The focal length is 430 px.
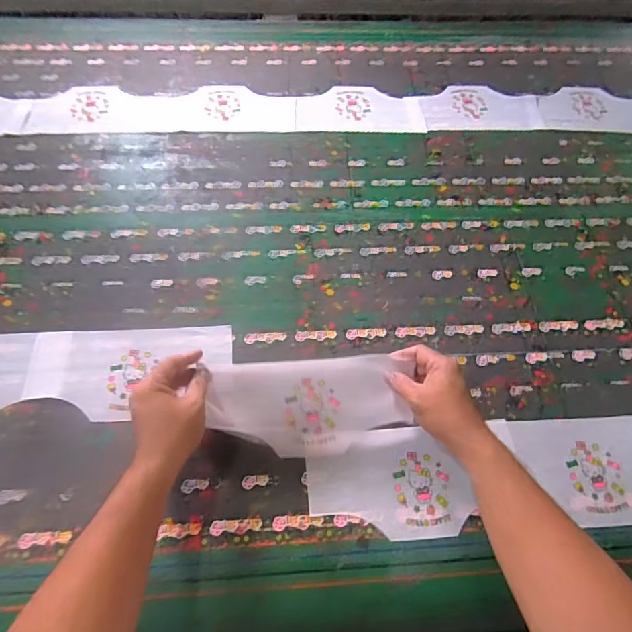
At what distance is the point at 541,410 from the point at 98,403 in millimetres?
626

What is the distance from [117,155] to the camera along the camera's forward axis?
0.823 metres

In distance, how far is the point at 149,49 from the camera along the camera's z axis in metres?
0.984

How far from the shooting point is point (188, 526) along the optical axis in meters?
0.536

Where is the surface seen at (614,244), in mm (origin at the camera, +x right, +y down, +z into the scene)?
(529, -127, 771)

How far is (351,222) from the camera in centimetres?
76.9

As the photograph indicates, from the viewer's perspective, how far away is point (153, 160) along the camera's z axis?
819 mm

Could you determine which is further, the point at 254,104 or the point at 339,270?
the point at 254,104

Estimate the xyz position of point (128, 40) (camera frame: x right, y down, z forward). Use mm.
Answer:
(-433, -637, 1004)

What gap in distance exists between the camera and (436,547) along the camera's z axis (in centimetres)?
53.8

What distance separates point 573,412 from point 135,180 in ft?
2.689

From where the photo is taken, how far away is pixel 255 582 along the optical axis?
0.516 metres

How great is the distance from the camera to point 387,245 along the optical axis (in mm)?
745

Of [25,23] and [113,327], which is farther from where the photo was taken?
[25,23]

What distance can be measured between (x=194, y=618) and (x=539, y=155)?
959 mm

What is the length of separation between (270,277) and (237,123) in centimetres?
38.3

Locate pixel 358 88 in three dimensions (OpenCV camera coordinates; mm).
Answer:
(92, -491, 940)

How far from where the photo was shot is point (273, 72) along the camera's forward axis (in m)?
0.951

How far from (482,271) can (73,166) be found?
762 mm

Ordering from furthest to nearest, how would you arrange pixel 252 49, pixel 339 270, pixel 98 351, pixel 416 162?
pixel 252 49
pixel 416 162
pixel 339 270
pixel 98 351

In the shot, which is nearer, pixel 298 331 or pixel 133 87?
pixel 298 331

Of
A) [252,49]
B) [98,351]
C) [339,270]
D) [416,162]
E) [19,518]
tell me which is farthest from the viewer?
[252,49]

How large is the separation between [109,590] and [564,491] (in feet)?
1.793
